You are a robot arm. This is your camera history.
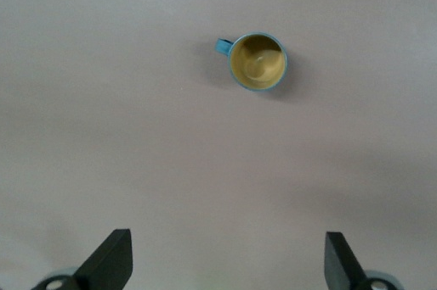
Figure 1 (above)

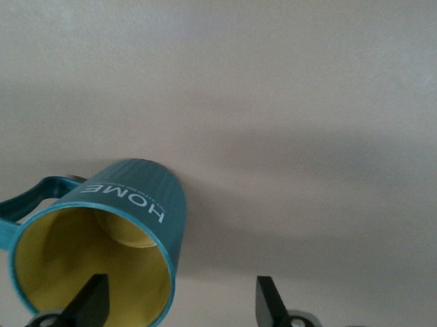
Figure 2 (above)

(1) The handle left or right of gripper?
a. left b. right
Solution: a. left
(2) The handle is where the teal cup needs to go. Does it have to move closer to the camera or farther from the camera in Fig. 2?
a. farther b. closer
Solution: b. closer
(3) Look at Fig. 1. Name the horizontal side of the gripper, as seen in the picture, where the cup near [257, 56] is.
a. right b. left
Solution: a. right
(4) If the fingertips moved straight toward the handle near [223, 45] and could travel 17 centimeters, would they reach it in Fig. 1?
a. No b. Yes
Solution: a. No
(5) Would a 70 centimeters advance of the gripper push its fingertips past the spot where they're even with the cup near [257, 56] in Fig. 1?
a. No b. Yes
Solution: b. Yes
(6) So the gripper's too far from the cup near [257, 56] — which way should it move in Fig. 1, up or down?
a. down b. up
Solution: b. up
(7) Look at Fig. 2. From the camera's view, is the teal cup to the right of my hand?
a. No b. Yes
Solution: a. No
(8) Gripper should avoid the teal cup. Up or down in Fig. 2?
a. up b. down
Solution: b. down
